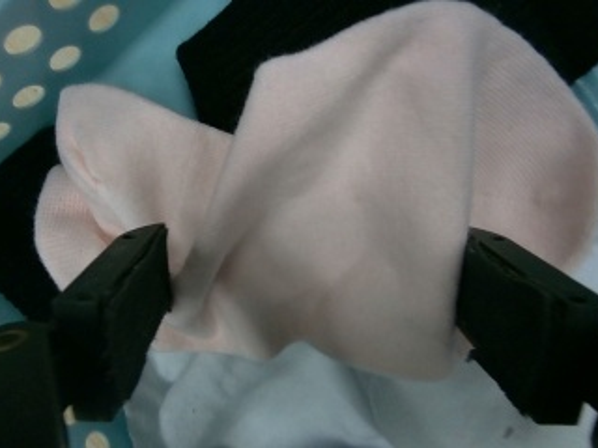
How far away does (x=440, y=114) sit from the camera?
0.074m

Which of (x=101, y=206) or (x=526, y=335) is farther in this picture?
(x=101, y=206)

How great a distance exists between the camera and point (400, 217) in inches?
3.13

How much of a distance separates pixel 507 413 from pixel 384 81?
80 millimetres

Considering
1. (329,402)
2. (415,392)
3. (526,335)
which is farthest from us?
(329,402)

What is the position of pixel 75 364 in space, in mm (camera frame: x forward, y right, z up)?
(63, -36, -23)

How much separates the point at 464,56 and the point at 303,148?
0.032m

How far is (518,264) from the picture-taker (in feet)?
0.238

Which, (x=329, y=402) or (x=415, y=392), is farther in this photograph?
(x=329, y=402)

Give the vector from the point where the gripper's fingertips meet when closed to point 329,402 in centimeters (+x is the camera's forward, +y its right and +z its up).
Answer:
(2.1, 0.9, -5.2)

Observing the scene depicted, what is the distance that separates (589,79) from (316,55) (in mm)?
90

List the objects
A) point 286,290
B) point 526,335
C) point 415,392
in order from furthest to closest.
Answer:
point 415,392 > point 286,290 > point 526,335

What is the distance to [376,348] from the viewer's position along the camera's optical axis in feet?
0.276

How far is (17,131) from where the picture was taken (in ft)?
0.373

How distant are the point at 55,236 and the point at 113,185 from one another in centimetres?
2.4

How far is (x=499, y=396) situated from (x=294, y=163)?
7.2 centimetres

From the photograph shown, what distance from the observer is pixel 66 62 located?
10.5cm

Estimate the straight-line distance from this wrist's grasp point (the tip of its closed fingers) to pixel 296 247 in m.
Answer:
0.028

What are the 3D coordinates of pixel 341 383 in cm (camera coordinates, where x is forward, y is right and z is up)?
(13.1, 1.3, -5.1)

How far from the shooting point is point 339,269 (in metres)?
0.086

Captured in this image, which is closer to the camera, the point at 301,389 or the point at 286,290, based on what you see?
the point at 286,290

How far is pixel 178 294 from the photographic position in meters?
0.090

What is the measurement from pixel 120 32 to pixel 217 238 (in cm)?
7.2

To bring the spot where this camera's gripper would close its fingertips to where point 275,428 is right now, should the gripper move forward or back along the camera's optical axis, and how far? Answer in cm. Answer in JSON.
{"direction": "forward", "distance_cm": 2.5}

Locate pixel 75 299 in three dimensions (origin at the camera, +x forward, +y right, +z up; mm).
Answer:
(61, -35, -12)

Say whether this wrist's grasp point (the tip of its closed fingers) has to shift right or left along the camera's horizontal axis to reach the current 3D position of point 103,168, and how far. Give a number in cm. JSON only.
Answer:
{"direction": "left", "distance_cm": 4.5}

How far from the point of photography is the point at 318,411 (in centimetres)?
13.5
